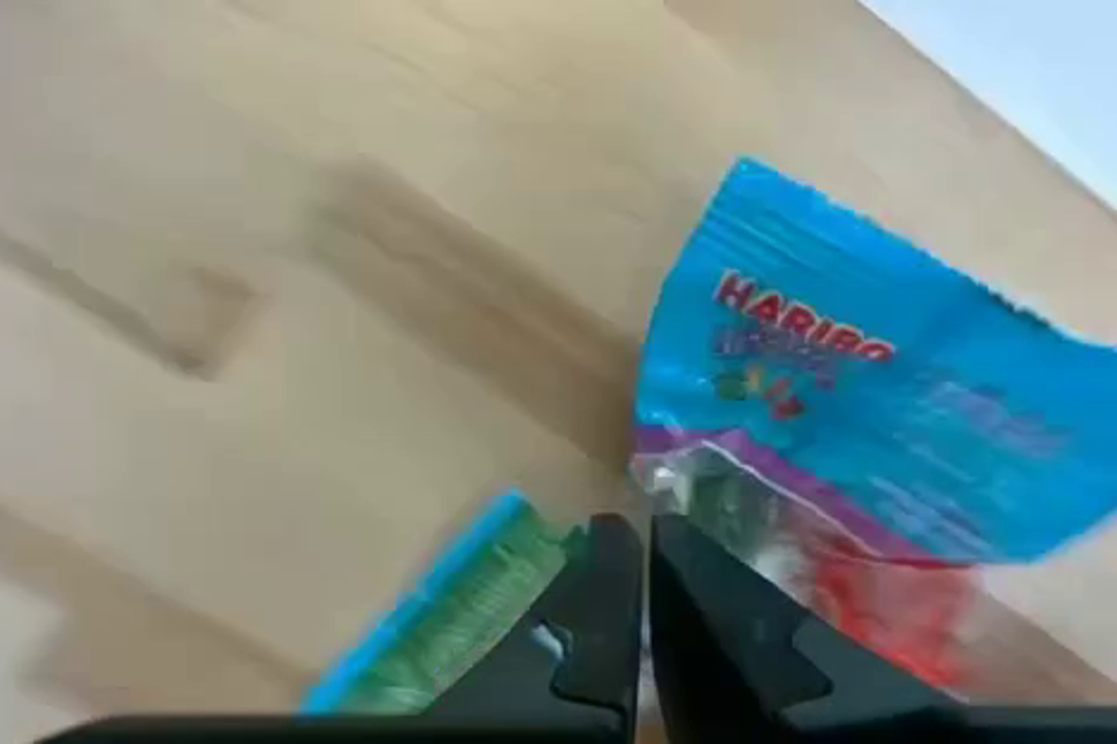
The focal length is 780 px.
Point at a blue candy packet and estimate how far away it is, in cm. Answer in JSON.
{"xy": [960, 430], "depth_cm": 11.3}
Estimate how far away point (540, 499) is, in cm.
12.7
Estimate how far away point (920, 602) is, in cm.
13.3
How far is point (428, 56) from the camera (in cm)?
11.6
